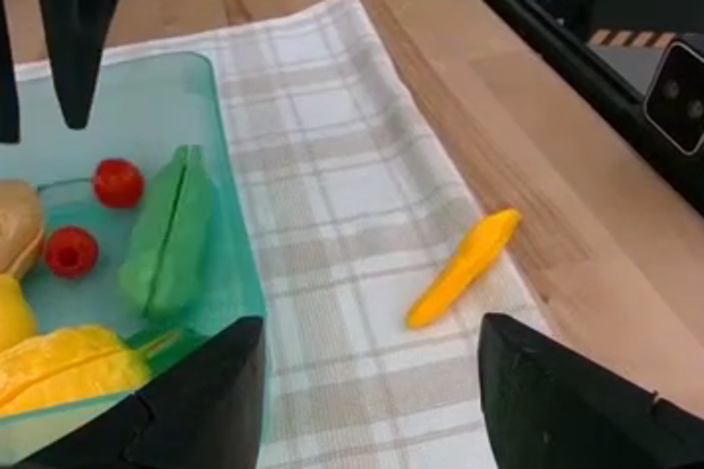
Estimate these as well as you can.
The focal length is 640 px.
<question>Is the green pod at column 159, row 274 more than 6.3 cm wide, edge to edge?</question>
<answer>Nope</answer>
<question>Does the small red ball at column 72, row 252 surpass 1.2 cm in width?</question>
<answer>Yep</answer>
